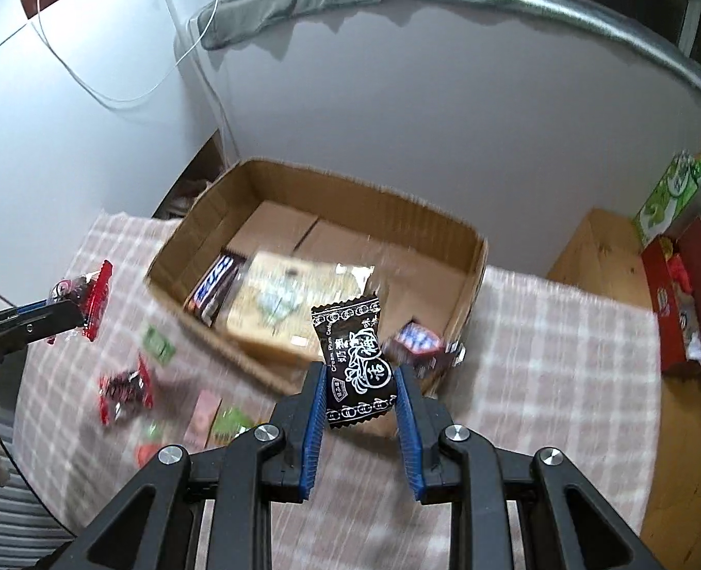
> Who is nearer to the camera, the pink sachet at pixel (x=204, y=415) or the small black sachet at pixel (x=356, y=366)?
the small black sachet
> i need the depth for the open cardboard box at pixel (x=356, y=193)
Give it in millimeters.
274mm
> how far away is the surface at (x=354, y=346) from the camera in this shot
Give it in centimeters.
11.9cm
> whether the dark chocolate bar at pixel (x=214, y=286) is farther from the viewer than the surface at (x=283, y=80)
no
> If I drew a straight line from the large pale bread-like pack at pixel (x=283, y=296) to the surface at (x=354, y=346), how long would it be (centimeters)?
14.0cm
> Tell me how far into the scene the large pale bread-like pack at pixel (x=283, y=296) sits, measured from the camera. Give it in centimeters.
24.7cm
